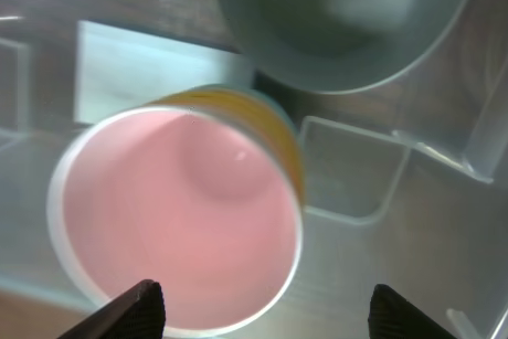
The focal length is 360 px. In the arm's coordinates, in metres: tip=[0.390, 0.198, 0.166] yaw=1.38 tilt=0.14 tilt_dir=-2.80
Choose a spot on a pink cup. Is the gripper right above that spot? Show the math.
Pink cup: pixel (128, 200)
Going straight down, the gripper lands at: (267, 263)
Gap right in the image ≈ -0.057 m
Gap up in the image ≈ 0.011 m
Image right, in the arm's axes = (cos(yaw), sin(yaw)) = (cos(1.38), sin(1.38)) = (0.190, 0.982)
Image up, in the arm's axes = (-sin(yaw), cos(yaw)) = (-0.982, 0.190)
Move = gap right · image right + gap up · image up = -0.057 · (0.190, 0.982) + 0.011 · (-0.982, 0.190) = (-0.022, -0.054) m
New position = tip + move = (0.390, 0.198) + (-0.022, -0.054) = (0.368, 0.144) m
Length of the move = √((-0.022)² + (-0.054)²) = 0.058 m
Lined up (within 0.02 m)? 0.058 ≥ 0.02, so no
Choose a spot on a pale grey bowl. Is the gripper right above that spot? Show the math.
Pale grey bowl: pixel (332, 36)
Going straight down, the gripper lands at: (267, 263)
Gap right in the image ≈ 0.031 m
Gap up in the image ≈ 0.079 m
Image right, in the arm's axes = (cos(yaw), sin(yaw)) = (cos(1.38), sin(1.38)) = (0.190, 0.982)
Image up, in the arm's axes = (-sin(yaw), cos(yaw)) = (-0.982, 0.190)
Move = gap right · image right + gap up · image up = 0.031 · (0.190, 0.982) + 0.079 · (-0.982, 0.190) = (-0.072, 0.045) m
New position = tip + move = (0.390, 0.198) + (-0.072, 0.045) = (0.318, 0.243) m
Length of the move = √((-0.072)² + 0.045²) = 0.085 m
Lined up (within 0.02 m)? 0.085 ≥ 0.02, so no
